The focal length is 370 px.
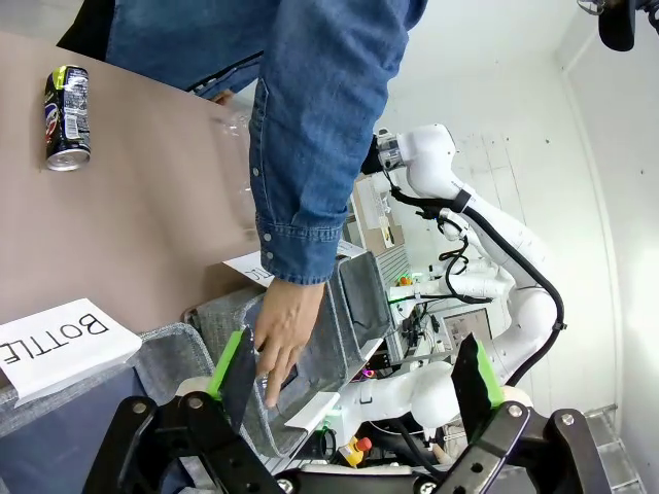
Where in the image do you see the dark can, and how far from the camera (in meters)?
[67,103], 0.305 meters

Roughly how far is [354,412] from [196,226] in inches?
26.67

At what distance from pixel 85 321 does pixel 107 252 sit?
0.368ft

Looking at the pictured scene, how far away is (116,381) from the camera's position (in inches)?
13.66

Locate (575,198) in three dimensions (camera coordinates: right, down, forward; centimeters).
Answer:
(225.7, -49.9, 289.5)

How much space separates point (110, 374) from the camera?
1.117ft

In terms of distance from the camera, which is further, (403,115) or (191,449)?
(403,115)

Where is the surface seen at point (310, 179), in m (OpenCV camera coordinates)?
(-0.019, -0.073, 0.371)

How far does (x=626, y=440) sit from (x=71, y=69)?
4.52 metres

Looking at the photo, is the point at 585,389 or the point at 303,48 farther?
the point at 585,389

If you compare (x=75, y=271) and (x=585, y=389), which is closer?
(x=75, y=271)

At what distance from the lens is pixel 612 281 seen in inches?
109.72

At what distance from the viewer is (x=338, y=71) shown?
335mm

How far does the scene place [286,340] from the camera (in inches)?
16.96

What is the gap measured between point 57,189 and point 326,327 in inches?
20.47

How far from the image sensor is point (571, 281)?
2.96 metres

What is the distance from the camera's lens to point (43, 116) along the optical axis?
12.35 inches

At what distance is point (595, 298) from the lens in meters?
2.87
